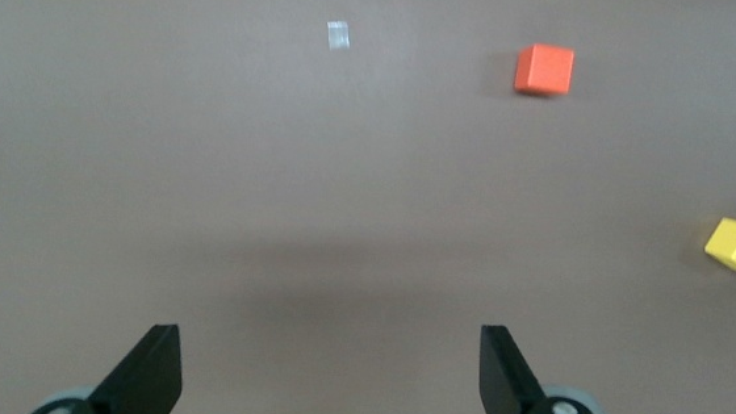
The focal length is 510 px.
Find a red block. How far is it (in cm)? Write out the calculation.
Pixel: (546, 66)
Edge pixels: (518, 66), (570, 74)
Size in the image = sqrt((570 - 518)^2 + (74 - 66)^2) = 53 px
True size: about 5.9 cm
Depth = focal length * true size / size in the image = 510 * 5.9 / 53 = 56.8 cm
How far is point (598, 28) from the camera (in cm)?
62.9
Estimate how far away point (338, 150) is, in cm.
62.2
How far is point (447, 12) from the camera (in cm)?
61.7
